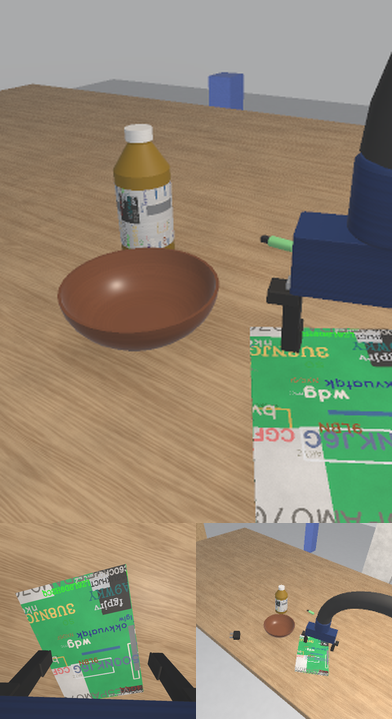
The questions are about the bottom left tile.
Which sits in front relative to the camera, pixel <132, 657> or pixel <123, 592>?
Pixel <123, 592>
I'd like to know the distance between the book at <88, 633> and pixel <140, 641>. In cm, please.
About 8.0 cm
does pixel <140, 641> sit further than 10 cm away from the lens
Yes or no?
Yes
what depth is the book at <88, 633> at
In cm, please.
About 14.6 cm
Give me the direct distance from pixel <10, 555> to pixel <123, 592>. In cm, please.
About 13.9 cm
